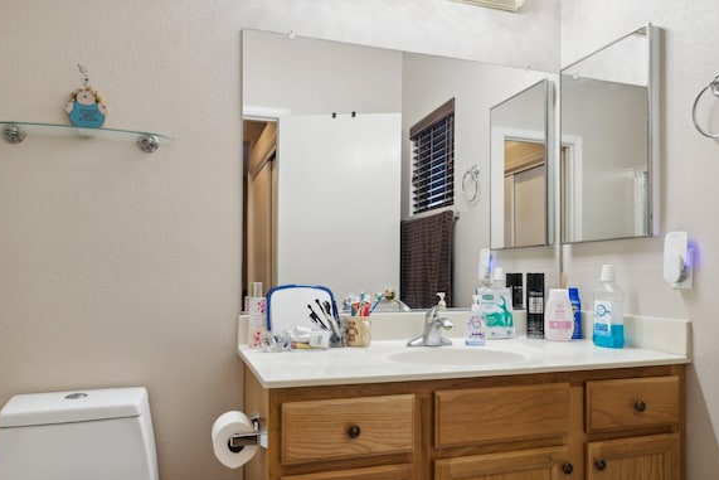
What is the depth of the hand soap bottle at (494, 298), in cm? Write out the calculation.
Endpoints: (495, 267), (505, 338)
True size ≈ 25.0 cm
Size in the image = √((505 − 495)² + (338 − 267)²) = 72 px
Focal length ≈ 540 px
Depth = focal length × true size / size in the image = 540 × 25.0 / 72 = 187.5 cm
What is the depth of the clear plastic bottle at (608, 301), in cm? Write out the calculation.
Endpoints: (608, 264), (608, 348)
True size ≈ 26.1 cm
Size in the image = 348 − 264 = 84 px
Depth = focal length × true size / size in the image = 540 × 26.1 / 84 = 167.8 cm
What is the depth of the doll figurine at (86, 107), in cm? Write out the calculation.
Endpoints: (86, 86), (86, 128)
True size ≈ 12.1 cm
Size in the image = 128 − 86 = 42 px
Depth = focal length × true size / size in the image = 540 × 12.1 / 42 = 155.6 cm
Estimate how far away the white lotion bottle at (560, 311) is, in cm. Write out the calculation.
Endpoints: (559, 288), (559, 341)
True size ≈ 18.0 cm
Size in the image = 341 − 288 = 53 px
Depth = focal length × true size / size in the image = 540 × 18.0 / 53 = 183.4 cm
